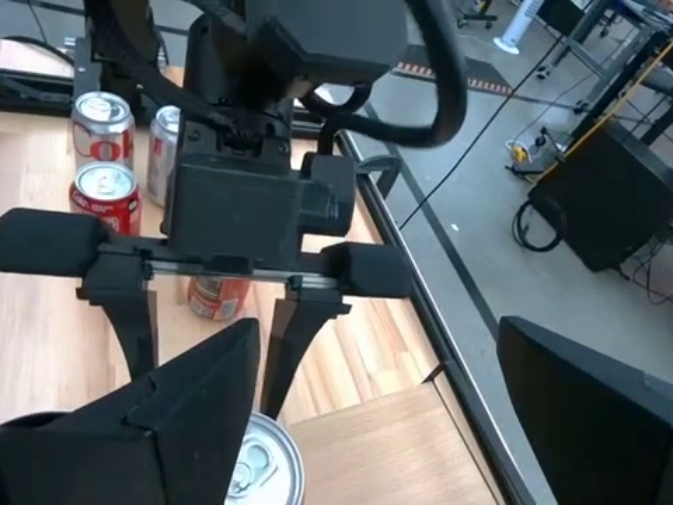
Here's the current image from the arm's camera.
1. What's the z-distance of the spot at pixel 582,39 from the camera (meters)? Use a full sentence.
The range from the camera to the spot at pixel 582,39 is 3.94 meters.
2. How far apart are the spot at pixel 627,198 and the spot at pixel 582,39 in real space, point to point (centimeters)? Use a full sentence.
The distance separating the spot at pixel 627,198 and the spot at pixel 582,39 is roughly 247 centimeters.
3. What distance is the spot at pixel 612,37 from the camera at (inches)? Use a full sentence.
Relative to the camera, the spot at pixel 612,37 sits at a depth of 185 inches.
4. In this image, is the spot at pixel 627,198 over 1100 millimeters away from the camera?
yes
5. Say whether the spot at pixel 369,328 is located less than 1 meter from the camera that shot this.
yes
